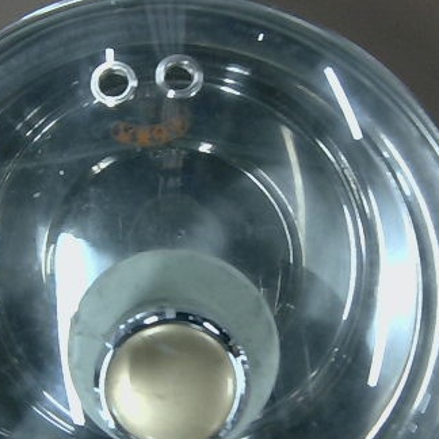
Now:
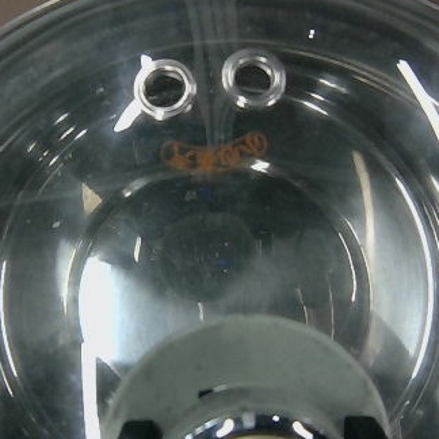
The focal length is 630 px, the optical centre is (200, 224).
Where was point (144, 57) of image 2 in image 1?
[105, 54]
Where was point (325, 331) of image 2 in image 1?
[257, 284]
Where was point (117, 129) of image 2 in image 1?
[84, 111]
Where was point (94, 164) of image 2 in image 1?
[65, 140]
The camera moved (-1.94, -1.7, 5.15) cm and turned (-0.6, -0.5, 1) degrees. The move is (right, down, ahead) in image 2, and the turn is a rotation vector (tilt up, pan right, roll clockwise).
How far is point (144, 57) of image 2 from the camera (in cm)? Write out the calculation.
Same point in image 1: (105, 54)
Lens distortion: small
With the camera's turn undone = (105, 54) rotated by (0.6, 0.5, -1) degrees = (107, 49)
Disparity in x = 107 - 144 = -37 px
Pixels from centre = 107 - 200 = -93 px
Depth = (focal length * move right - pixels from centre * move ahead) / disparity = (630 * (-1.94) - (-93) * 5.15) / (-37) = (-1222.2 - (-478.95)) / (-37) = -743.25 / (-37) = 20.1 cm
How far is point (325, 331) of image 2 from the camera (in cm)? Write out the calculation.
Same point in image 1: (257, 284)
Lens distortion: small
With the camera's turn undone = (257, 284) rotated by (0.6, 0.5, -1) degrees = (263, 276)
Disparity in x = 263 - 325 = -62 px
Pixels from centre = 263 - 200 = 63 px
Depth = (focal length * move right - pixels from centre * move ahead) / disparity = (630 * (-1.94) - 63 * 5.15) / (-62) = (-1222.2 - 324.45) / (-62) = -1546.65 / (-62) = 24.9 cm
